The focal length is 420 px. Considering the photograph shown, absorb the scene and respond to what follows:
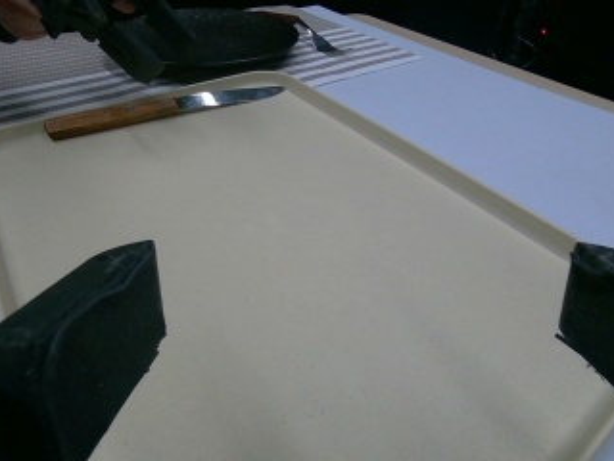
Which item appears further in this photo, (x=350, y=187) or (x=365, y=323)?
(x=350, y=187)

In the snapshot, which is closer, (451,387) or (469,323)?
(451,387)

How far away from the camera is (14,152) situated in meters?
0.313

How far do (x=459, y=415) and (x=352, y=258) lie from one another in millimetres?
97

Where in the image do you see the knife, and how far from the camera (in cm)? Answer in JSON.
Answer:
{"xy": [158, 108], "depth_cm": 35.1}

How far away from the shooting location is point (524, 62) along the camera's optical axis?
5.235 ft

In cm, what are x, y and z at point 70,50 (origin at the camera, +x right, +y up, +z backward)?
(-26.8, 20.4, -48.2)

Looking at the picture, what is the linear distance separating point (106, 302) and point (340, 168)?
248 millimetres

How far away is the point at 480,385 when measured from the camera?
0.580 feet

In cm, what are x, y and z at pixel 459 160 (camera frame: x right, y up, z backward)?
(11.8, 5.4, -31.7)

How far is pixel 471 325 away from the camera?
0.200m

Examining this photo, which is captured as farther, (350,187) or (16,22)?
(16,22)

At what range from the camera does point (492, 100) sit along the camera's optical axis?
1.326 ft

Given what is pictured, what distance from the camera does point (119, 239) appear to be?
244 mm

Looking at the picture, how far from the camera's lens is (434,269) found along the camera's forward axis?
0.227 meters

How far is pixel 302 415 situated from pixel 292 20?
1.833 feet

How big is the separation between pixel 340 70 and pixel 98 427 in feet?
1.473

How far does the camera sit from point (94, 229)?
251mm

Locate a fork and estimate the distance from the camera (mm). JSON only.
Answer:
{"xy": [319, 37], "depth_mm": 540}
